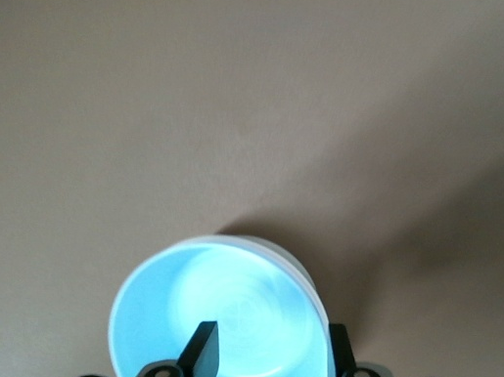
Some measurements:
Question: Which way is the blue bowl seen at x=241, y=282, left or right of the gripper jaws?
[A] right
[B] left
Answer: [B]

Question: How far past the fingertips, in the pointing direction, is the blue bowl?
[A] 12 cm
[B] 7 cm
Answer: [B]

